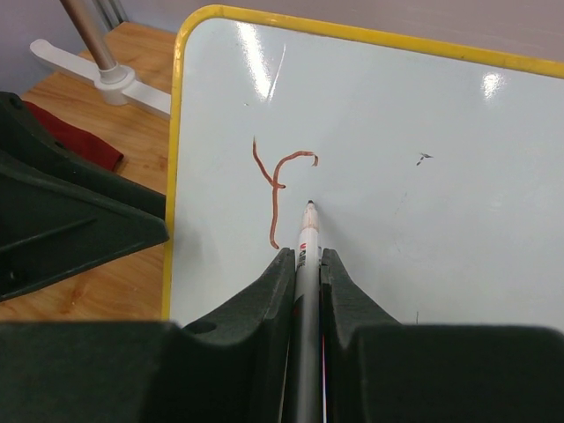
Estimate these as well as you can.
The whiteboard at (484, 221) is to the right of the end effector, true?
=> yes
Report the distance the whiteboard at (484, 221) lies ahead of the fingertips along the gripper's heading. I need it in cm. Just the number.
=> 3.0
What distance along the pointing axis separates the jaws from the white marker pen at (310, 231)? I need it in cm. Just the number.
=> 1.7
